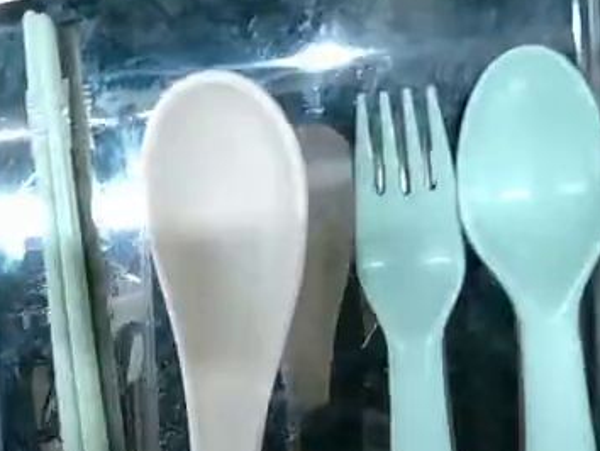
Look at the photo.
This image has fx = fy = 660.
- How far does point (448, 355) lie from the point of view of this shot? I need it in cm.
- Maybe 15.8 centimetres.
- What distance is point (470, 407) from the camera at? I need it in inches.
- Estimated at 6.2 inches.
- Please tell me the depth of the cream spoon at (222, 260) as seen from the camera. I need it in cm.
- I'd say 13.6 centimetres.
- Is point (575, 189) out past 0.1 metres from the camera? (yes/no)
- yes
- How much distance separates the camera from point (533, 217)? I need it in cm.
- Close to 14.6 centimetres.
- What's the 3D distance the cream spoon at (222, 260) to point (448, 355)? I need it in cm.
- It comes to 6.1 centimetres.
